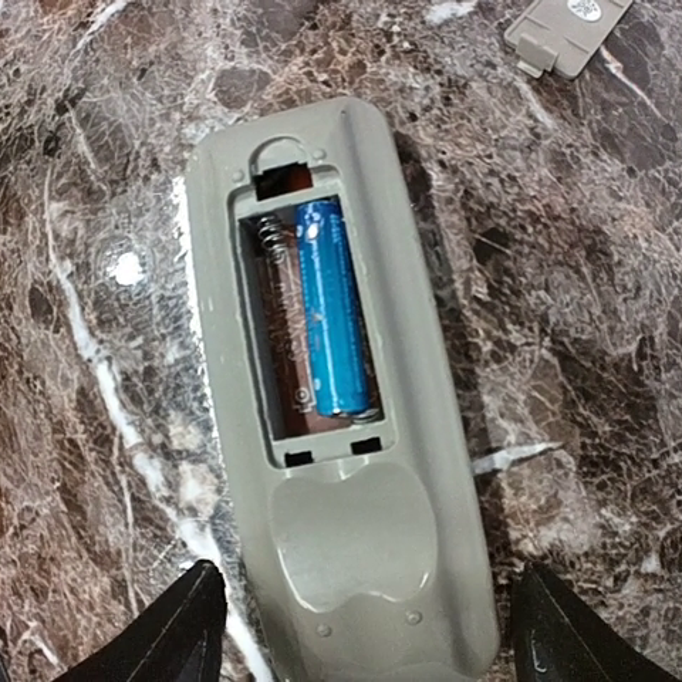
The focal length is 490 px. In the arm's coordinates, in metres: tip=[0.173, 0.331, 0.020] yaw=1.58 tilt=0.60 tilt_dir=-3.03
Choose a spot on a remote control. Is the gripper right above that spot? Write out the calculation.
Remote control: at (340, 469)
Going straight down, the gripper lands at: (370, 589)
Error right in the picture ≈ -0.005 m
Error up in the picture ≈ 0.028 m
Picture right, in the arm's axes = (cos(yaw), sin(yaw)) = (cos(1.58), sin(1.58)) = (-0.009, 1.000)
Picture up, in the arm's axes = (-sin(yaw), cos(yaw)) = (-1.000, -0.009)
Move = error right × picture right + error up × picture up = -0.005 × (-0.009, 1.000) + 0.028 × (-1.000, -0.009) = (-0.028, -0.005) m
New position = tip + move = (0.173, 0.331) + (-0.028, -0.005) = (0.145, 0.326) m
Length of the move = √((-0.028)² + (-0.005)²) = 0.028 m
Lined up (within 0.02 m)? 0.028 ≥ 0.02, so no
